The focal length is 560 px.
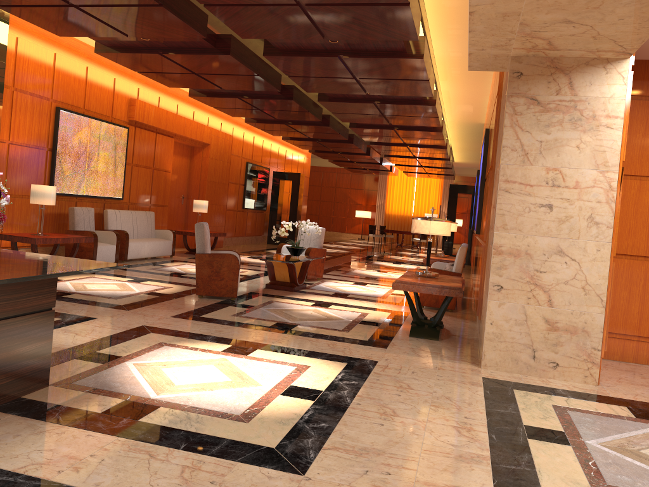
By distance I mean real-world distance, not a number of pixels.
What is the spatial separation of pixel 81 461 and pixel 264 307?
438cm

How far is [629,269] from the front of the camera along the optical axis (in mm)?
5643

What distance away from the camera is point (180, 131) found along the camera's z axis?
12945mm

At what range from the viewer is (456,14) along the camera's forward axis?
7916 mm

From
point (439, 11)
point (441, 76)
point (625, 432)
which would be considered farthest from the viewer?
point (441, 76)

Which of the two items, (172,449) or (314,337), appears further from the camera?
(314,337)

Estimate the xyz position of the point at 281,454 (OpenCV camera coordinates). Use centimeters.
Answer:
(-22, 118, 283)

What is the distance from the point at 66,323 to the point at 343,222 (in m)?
25.4

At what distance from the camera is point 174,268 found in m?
10.1

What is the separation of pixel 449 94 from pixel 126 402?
1106cm

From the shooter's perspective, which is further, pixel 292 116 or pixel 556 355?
pixel 292 116

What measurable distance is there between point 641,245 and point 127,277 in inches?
268

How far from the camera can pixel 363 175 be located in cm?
3017

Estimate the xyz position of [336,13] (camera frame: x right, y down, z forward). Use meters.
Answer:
(0.13, -2.13, 5.76)

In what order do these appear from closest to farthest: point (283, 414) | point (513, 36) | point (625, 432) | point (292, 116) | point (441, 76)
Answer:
point (283, 414)
point (625, 432)
point (513, 36)
point (441, 76)
point (292, 116)

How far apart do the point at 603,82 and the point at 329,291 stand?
5308mm

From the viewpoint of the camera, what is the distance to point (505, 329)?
4867 mm

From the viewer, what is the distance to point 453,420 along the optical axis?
3.55 metres

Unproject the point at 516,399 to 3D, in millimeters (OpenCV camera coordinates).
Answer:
(1411, 1306, 4120)

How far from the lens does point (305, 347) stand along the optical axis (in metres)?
5.12

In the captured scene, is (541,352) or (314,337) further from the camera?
(314,337)

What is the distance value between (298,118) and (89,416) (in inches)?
395

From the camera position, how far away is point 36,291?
11.0ft
